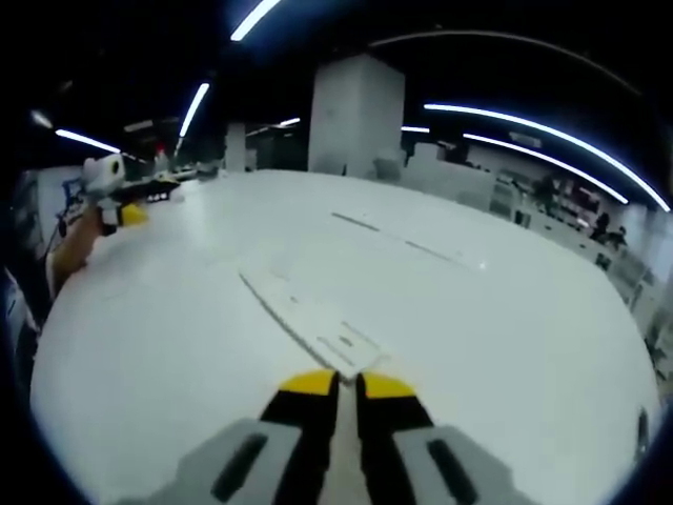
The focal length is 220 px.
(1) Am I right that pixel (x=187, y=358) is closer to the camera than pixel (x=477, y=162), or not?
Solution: yes
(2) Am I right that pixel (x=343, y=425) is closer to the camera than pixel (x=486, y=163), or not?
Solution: yes
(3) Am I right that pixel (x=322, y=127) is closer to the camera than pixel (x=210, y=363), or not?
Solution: no
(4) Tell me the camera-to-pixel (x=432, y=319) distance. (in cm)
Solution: 17.0 centimeters
